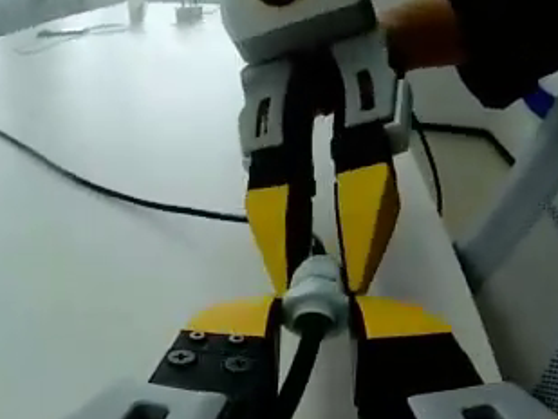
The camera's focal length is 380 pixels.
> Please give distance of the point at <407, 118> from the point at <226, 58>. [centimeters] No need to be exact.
71 centimeters
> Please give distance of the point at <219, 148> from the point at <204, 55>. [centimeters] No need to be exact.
47 centimeters
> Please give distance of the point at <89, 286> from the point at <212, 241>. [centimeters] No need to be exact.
10 centimeters
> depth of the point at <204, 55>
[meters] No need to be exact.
0.80 meters
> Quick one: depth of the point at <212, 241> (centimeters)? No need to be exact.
30 centimeters
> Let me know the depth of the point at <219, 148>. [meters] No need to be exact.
0.43 meters
